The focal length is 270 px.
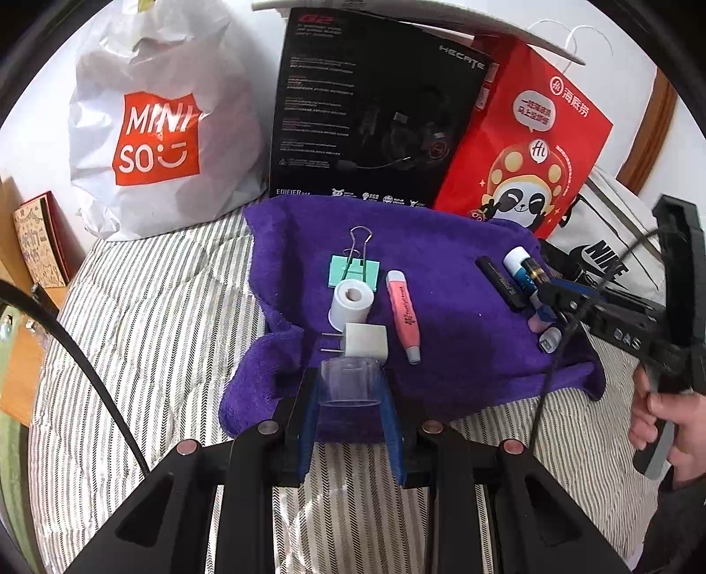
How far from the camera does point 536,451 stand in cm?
17.2

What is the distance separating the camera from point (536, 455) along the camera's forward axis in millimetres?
170

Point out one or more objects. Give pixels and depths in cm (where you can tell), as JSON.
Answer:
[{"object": "purple towel", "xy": [441, 247], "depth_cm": 29.7}, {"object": "clear cap", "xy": [349, 380]}]

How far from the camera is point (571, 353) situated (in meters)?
0.23

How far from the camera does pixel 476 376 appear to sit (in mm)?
206

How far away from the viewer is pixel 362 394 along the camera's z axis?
106 millimetres

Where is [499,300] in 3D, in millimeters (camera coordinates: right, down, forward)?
(167, -7, 267)

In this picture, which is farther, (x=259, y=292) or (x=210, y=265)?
(x=210, y=265)

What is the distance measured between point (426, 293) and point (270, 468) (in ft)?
0.71

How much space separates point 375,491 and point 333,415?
0.06 m

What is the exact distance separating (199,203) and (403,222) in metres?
0.21

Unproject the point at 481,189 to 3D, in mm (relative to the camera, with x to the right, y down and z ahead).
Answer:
(165, -146, 285)

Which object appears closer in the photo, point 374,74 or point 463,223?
point 374,74

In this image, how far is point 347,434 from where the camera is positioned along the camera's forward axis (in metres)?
0.16

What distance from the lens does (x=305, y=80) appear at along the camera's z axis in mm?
187

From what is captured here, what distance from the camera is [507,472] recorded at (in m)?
0.05

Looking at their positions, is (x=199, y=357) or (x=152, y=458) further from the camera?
(x=199, y=357)

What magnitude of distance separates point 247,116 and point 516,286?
34.9 centimetres
